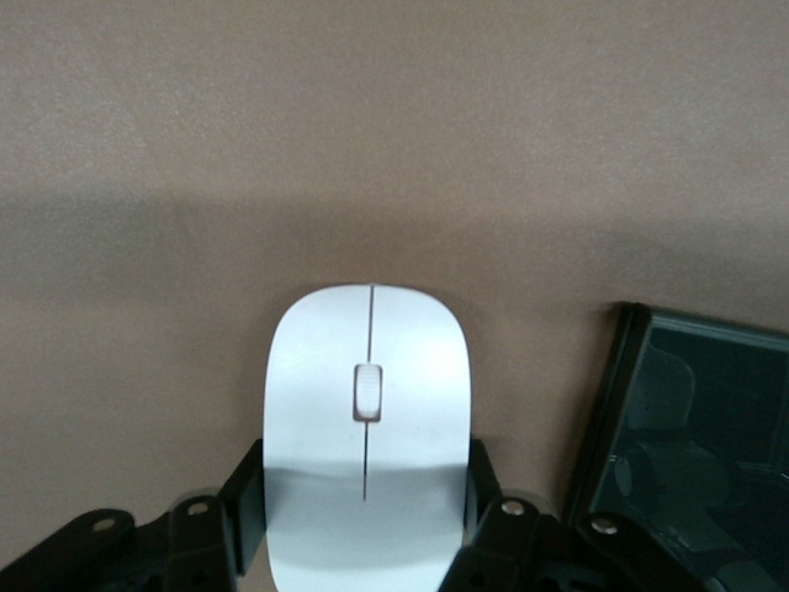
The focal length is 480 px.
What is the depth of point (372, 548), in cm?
13.2
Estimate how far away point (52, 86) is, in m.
0.13
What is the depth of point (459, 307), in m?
0.14
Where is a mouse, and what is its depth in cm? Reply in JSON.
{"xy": [367, 394], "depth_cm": 12.7}
